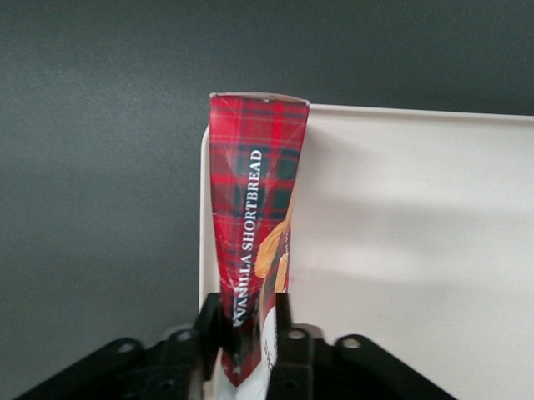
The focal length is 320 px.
Operator: Give me the fingertip distance to the red cookie box at (254, 225). Give it in centimeters.
Robot: 5.5 cm
